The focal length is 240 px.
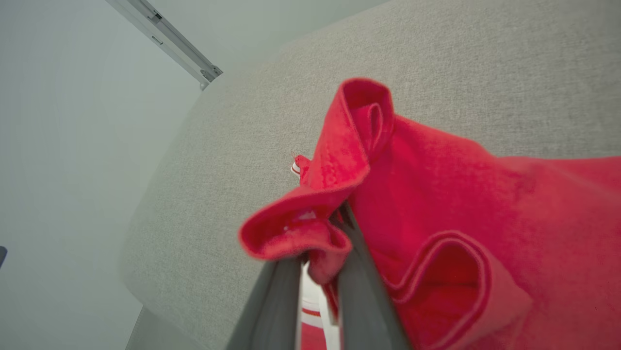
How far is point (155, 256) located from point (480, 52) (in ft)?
1.539

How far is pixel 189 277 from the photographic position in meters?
0.292

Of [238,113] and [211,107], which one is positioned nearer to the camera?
[238,113]

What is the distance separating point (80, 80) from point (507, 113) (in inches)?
37.36

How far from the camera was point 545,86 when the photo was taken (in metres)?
0.160

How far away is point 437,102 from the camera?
19.9 centimetres

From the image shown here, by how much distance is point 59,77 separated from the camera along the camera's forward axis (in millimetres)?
606

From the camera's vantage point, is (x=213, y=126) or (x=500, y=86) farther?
(x=213, y=126)

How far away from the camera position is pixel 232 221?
0.915 feet

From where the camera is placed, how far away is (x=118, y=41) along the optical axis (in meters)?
0.730

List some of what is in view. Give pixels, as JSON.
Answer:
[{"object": "garment", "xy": [335, 165]}]

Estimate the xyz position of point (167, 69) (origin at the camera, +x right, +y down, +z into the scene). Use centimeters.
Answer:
(-52.3, -38.3, 86.2)

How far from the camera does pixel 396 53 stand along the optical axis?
254 millimetres

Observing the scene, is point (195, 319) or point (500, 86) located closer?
point (500, 86)

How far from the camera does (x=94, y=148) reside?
2.191 feet

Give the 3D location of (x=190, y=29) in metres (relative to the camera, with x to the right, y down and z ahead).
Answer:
(-0.457, -0.554, 0.896)

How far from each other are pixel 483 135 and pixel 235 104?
36.3cm

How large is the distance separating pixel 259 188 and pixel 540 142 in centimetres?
24.5
